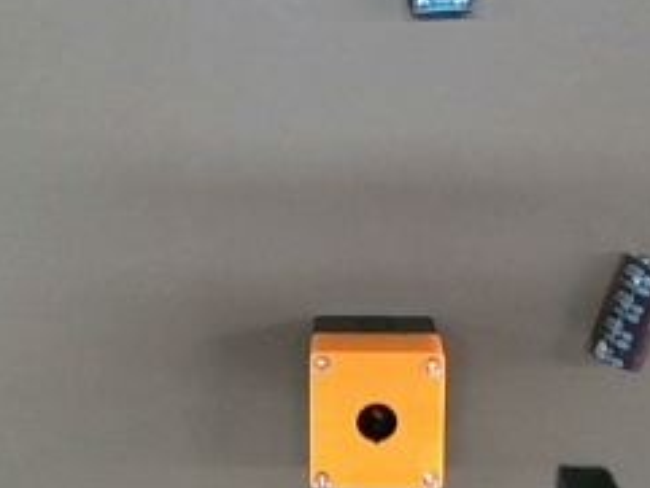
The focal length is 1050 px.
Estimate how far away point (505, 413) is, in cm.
62.0
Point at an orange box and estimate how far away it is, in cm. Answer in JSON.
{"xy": [378, 365], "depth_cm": 55.2}
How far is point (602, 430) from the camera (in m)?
0.62
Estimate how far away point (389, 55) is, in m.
0.59
